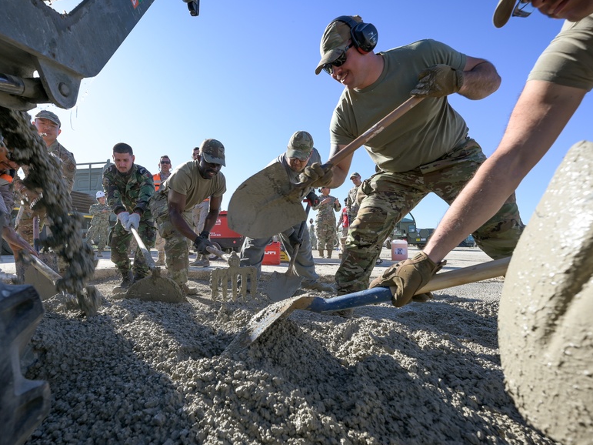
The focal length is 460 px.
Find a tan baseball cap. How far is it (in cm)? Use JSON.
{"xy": [334, 41], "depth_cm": 179.2}
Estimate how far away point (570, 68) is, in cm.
110.4
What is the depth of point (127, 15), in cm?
123.6
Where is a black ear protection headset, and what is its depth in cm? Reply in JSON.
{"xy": [360, 34], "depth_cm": 175.6}
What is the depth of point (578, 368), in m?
0.65
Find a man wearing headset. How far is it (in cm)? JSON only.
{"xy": [404, 141], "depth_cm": 187.8}
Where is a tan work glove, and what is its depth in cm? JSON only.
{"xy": [408, 279], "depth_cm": 113.8}
